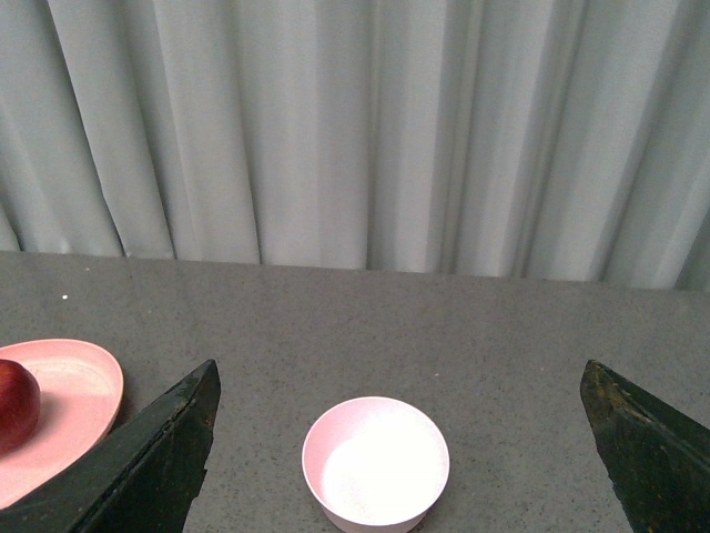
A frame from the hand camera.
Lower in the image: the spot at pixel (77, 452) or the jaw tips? the spot at pixel (77, 452)
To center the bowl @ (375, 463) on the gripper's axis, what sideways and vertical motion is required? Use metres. right by 0.010 m, then down by 0.291 m
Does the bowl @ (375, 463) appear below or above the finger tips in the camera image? below
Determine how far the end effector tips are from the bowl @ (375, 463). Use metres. about 0.348 m
